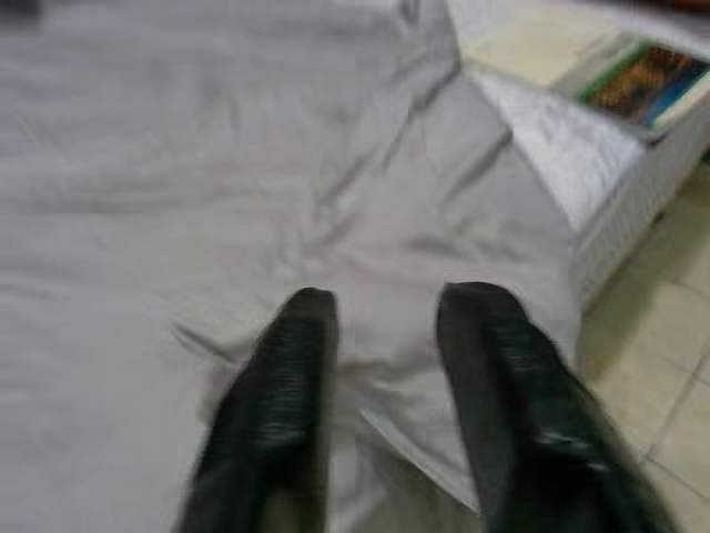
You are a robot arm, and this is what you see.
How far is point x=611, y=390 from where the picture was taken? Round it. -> 31 in
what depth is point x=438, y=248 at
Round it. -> 12 in
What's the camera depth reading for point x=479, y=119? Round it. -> 15 in
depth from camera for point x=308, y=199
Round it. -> 14 in
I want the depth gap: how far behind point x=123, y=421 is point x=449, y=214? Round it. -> 2 in
